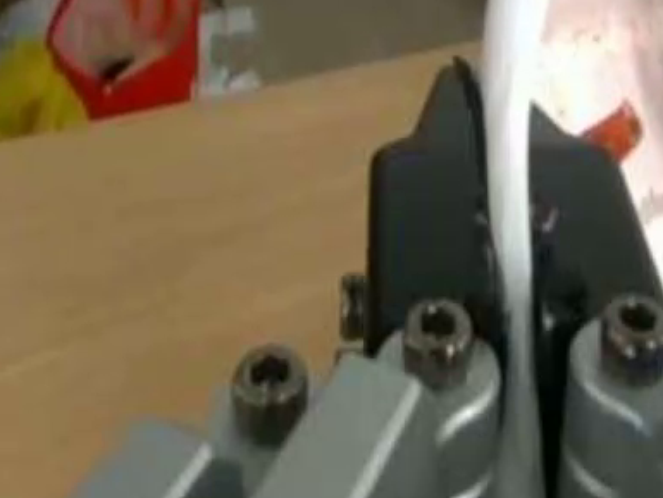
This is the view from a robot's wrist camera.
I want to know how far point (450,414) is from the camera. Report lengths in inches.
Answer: It's roughly 3.9 in from the lens.
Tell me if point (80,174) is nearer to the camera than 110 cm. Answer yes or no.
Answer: Yes
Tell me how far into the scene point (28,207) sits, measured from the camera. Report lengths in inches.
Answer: About 25.2 in.
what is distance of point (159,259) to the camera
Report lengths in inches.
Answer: Somewhere near 24.9 in.
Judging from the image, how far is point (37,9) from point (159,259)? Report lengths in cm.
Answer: Somewhere around 110.8 cm.
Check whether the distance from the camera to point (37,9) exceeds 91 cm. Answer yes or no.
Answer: Yes
